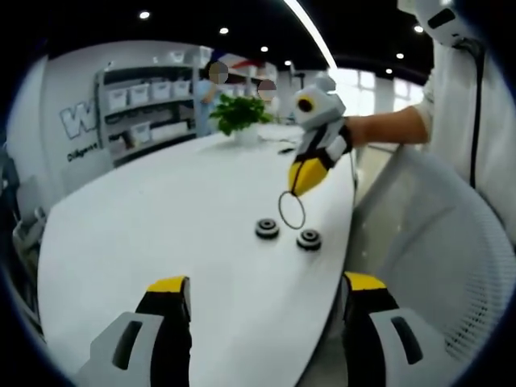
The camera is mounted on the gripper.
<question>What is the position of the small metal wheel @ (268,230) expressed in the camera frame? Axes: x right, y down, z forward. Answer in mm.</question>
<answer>10, 54, 286</answer>
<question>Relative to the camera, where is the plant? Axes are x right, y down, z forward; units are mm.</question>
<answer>-137, -443, 811</answer>
